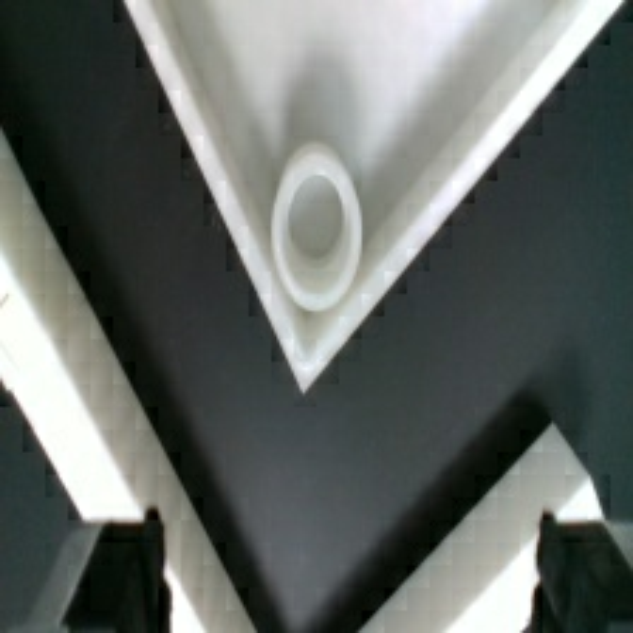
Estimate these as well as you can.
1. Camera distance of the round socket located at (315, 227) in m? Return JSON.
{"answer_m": 0.186}
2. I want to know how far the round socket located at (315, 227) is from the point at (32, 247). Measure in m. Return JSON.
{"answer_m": 0.111}
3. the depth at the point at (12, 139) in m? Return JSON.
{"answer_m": 0.179}
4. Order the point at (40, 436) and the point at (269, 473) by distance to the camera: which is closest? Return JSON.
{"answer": "point at (40, 436)"}
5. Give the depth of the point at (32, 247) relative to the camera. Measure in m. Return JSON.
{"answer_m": 0.174}
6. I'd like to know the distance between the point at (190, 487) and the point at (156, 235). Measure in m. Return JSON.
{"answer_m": 0.066}
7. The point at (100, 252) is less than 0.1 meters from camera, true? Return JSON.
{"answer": false}
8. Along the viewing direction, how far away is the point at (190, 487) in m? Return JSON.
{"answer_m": 0.204}
